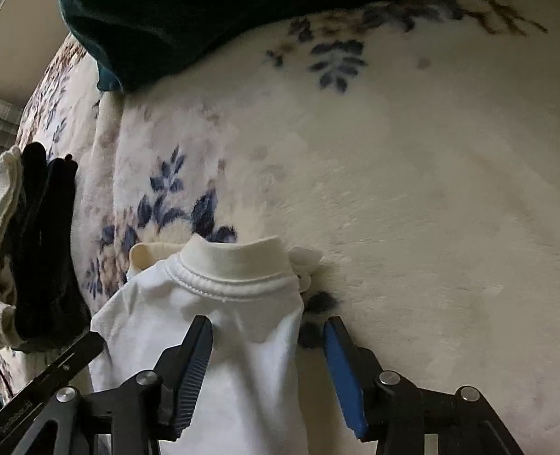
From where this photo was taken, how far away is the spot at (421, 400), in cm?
The z-distance from the camera to the spot at (421, 400) is 6 cm.
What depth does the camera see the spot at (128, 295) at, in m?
The spot at (128, 295) has a depth from the camera of 0.14 m.
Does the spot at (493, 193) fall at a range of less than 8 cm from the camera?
No
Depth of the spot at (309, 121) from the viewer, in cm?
The camera sees the spot at (309, 121) at a depth of 16 cm.
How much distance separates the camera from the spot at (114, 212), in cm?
Along the camera's viewing axis, the spot at (114, 212) is 23 cm out.
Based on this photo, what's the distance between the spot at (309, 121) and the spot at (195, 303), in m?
A string stretched from the spot at (309, 121) to the spot at (195, 303) would measure 0.12 m.
